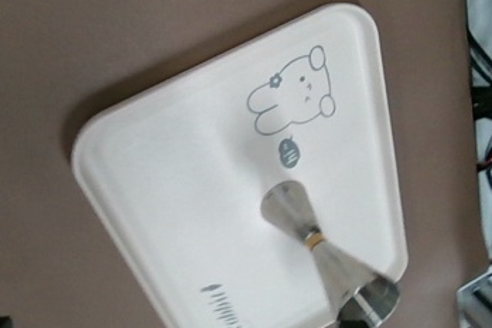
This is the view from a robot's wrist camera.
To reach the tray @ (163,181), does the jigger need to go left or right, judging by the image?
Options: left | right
left
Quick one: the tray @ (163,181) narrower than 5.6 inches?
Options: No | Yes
No
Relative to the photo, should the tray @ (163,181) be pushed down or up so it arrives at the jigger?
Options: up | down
down
